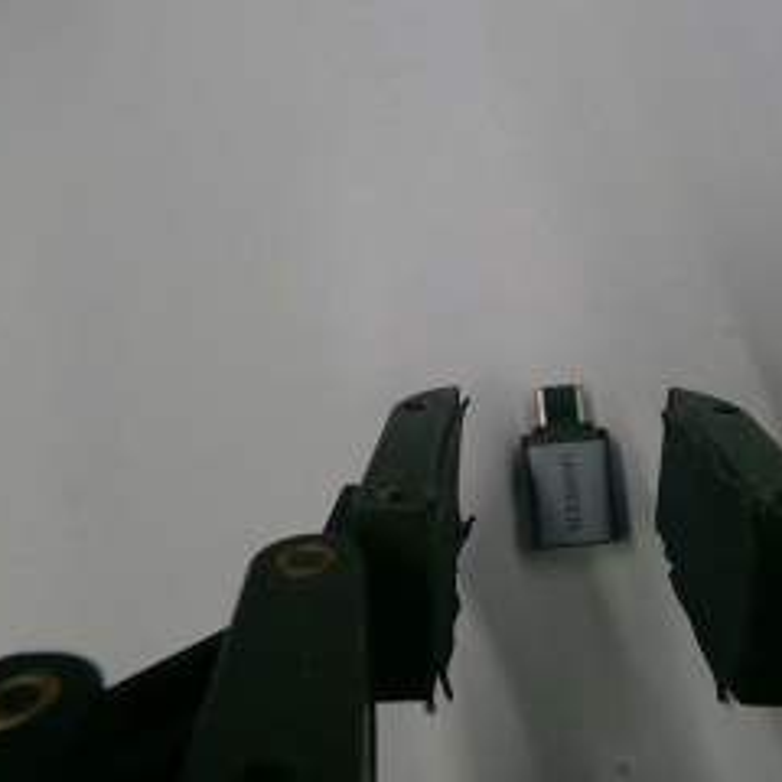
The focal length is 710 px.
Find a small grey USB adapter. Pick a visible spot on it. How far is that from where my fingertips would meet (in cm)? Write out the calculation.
Where the fingertips would meet: pixel (547, 432), depth ~ 11.2 cm
Small grey USB adapter: pixel (565, 448), depth ~ 11.3 cm
Ahead = object depth - fingertip depth = 11.3 - 11.2 = 0.1 cm
Right of the fingertips ~ 0.3 cm
Down from the fingertips ~ 0.3 cm
Distance = sqrt(ahead**2 + right**2 + down**2) = sqrt(0.1**2 + 0.3**2 + 0.3**2) = 0.4 cm
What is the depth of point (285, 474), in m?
0.12
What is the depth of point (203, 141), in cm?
14.0
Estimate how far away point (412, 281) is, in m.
0.13
